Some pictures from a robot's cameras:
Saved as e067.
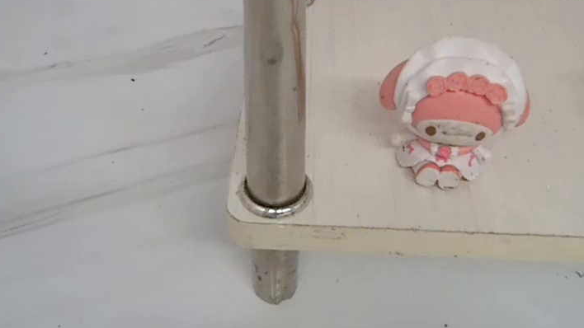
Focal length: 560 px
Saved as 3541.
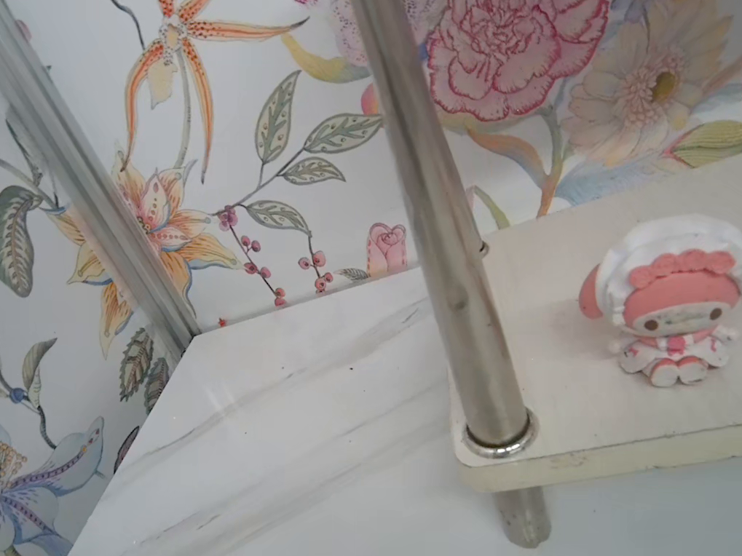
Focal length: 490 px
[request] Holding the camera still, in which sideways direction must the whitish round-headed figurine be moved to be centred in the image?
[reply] left
